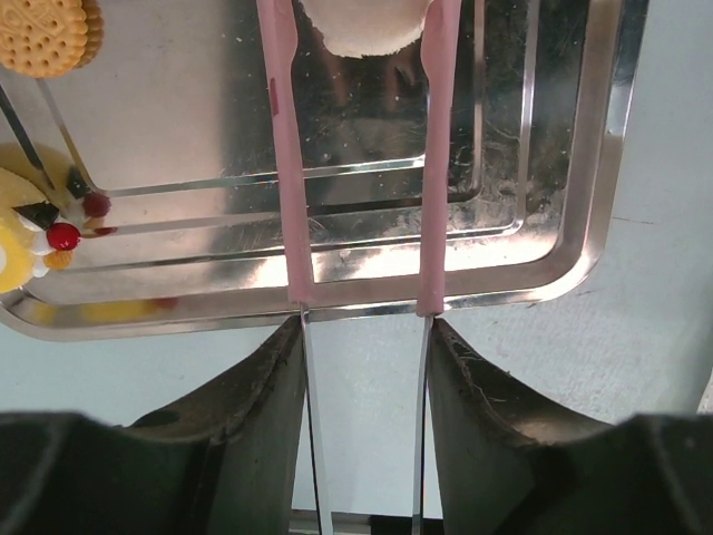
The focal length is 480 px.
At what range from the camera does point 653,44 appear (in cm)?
20.5

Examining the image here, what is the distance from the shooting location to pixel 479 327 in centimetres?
29.7

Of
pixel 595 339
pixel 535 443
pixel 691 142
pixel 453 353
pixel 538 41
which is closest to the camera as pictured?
pixel 535 443

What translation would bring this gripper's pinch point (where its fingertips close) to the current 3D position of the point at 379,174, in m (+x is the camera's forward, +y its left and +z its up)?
(0.093, -0.007, 0.065)

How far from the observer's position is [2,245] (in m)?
0.230

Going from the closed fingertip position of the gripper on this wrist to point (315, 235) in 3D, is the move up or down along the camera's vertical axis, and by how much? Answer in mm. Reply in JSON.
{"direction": "up", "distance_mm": 35}

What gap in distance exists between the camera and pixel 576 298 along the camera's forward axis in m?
0.283

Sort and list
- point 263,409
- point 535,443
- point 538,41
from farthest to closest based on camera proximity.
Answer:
point 538,41 > point 263,409 > point 535,443

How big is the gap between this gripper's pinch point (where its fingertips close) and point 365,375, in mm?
183

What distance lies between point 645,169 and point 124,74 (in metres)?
0.255

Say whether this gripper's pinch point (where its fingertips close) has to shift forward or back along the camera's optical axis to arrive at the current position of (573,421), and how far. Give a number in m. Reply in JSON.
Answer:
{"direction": "back", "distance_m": 0.081}

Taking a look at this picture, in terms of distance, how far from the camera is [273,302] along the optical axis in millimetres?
284

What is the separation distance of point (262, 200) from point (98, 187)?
8.4 cm

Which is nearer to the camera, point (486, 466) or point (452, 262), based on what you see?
point (486, 466)

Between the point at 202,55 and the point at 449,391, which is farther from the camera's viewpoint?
the point at 202,55

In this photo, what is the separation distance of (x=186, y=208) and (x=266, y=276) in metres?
0.057

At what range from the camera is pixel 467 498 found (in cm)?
7.5

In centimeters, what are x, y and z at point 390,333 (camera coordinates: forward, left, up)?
(30.3, -2.2, -4.2)

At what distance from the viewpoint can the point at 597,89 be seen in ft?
0.690

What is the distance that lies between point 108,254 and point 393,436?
0.231 m

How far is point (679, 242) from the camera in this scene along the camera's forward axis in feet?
0.850

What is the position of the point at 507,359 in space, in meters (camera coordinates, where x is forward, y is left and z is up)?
(0.312, -0.100, -0.061)

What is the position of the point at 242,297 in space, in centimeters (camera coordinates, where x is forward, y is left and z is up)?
(28.5, 6.7, -1.7)

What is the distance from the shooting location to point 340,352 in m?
0.313

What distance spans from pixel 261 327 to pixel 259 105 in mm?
129

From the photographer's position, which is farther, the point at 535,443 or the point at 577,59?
the point at 577,59

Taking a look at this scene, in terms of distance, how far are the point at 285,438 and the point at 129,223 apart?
20.7cm
